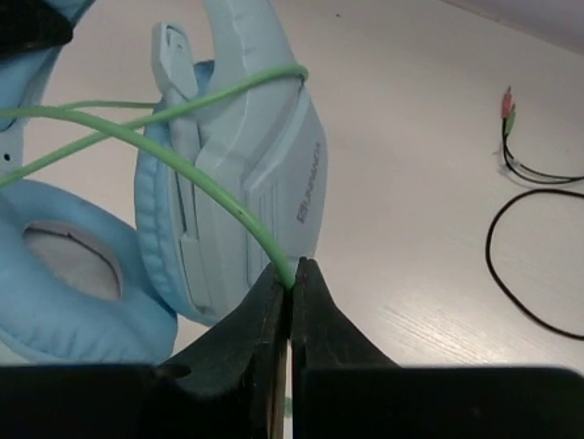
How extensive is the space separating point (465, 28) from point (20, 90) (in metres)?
0.57

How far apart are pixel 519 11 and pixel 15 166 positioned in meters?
0.63

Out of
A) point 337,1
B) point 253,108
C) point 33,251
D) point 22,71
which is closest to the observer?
point 253,108

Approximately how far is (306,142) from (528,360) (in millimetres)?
389

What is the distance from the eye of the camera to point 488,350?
49.9 cm

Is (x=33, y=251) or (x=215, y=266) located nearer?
(x=215, y=266)

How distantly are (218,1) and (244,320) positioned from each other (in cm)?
14.4

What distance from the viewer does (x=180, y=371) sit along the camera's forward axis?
7.4 centimetres

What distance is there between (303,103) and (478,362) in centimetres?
37.7

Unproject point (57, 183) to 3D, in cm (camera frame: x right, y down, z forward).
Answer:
(-27.0, -4.2, 60.5)

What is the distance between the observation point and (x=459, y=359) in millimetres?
497

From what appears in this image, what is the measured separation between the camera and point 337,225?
0.56 meters

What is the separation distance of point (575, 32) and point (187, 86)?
2.032ft

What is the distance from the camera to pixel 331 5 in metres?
0.69

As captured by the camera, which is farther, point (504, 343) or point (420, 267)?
point (420, 267)

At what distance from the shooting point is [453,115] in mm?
610

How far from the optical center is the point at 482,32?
65.8 cm

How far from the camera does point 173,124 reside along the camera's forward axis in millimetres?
194

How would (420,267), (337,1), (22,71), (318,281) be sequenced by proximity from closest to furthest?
1. (318,281)
2. (22,71)
3. (420,267)
4. (337,1)

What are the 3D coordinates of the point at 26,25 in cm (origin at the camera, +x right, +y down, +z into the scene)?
(-13.0, -9.5, 25.4)

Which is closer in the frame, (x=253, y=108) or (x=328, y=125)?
(x=253, y=108)

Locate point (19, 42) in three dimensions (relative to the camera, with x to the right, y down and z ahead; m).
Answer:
(-0.134, -0.087, 0.256)

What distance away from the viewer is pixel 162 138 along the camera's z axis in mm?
195
